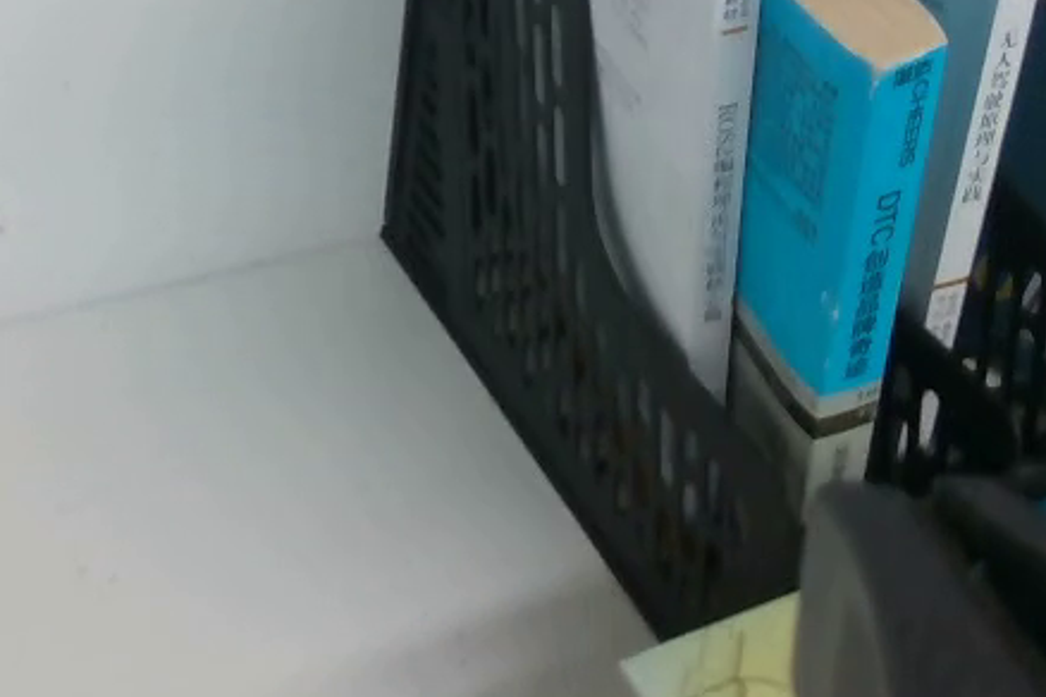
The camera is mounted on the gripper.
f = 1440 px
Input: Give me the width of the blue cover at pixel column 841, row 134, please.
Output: 5 cm
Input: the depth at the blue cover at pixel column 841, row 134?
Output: 37 cm
